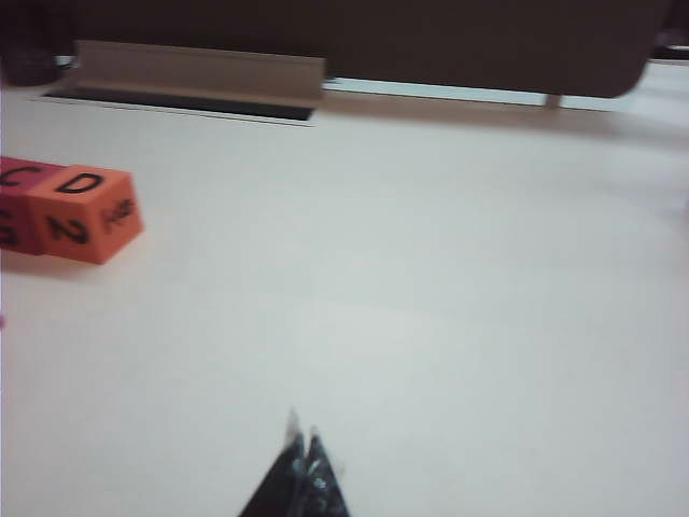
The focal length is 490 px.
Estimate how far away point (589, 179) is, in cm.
50.5
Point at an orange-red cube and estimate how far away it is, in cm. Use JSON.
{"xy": [86, 212], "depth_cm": 33.4}
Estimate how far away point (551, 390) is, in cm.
27.6
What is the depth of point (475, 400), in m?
0.27
